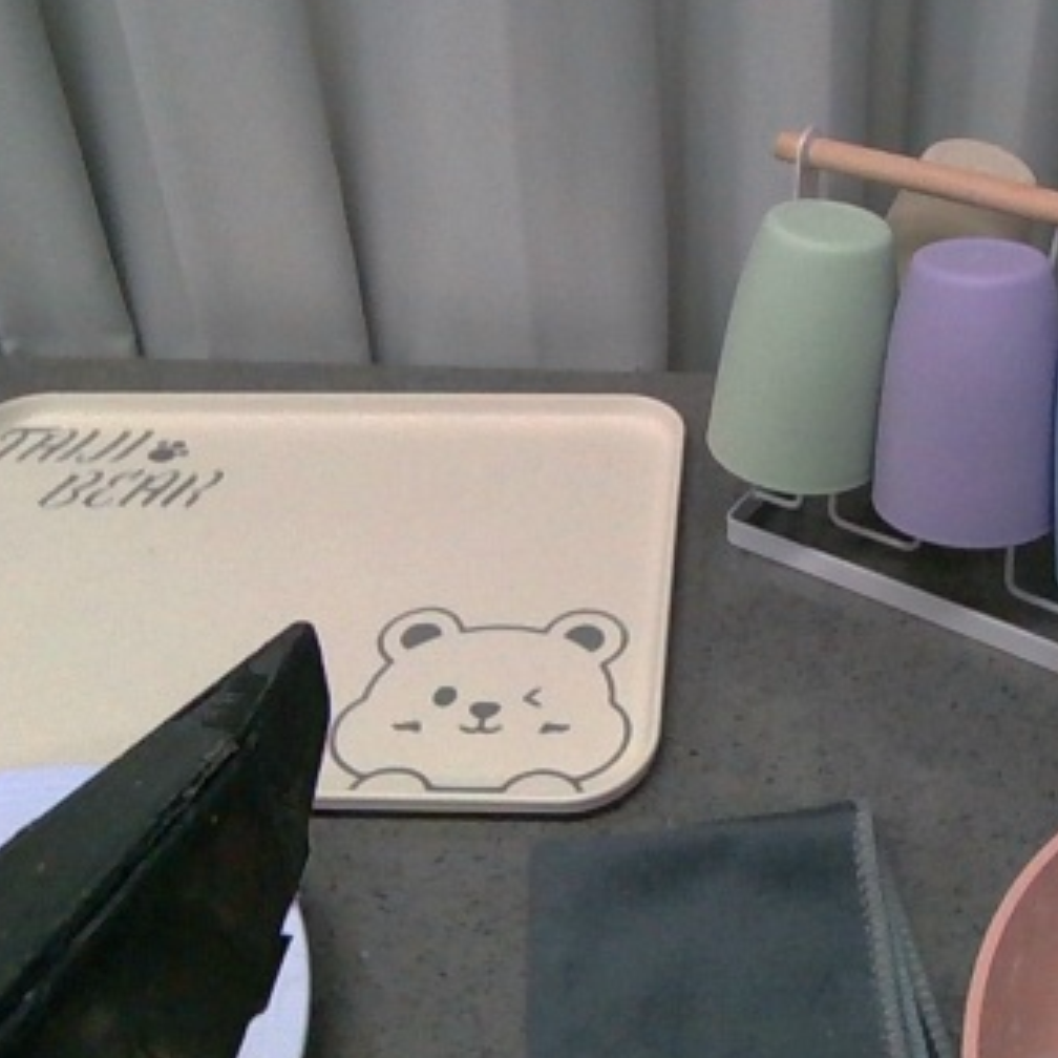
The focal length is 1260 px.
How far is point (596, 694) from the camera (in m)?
0.496
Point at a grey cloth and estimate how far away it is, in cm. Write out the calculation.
Location: (722, 965)
Opposite edges: (530, 958), (917, 958)
Span in the image = 917 - 530 = 387 px
Actual span ~ 11.9 cm
Depth = focal length * actual span / span in the image = 1260 * 11.9 / 387 = 38.7 cm
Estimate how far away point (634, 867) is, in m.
0.410
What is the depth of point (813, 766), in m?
0.466
